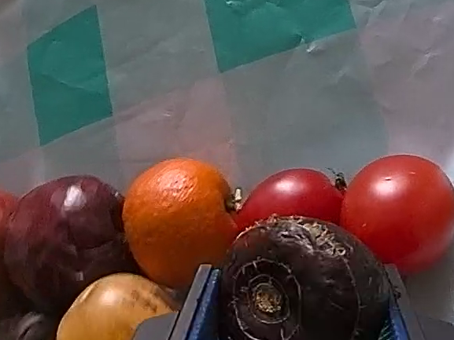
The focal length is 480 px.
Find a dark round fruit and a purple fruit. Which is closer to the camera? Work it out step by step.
Dark round fruit: at (304, 293), depth ~ 9.7 cm
Purple fruit: at (64, 240), depth ~ 15.5 cm
Depths: 9.7 < 15.5
Answer: dark round fruit
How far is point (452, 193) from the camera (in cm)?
13.3
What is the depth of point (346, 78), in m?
0.171
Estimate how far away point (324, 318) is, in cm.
9.5
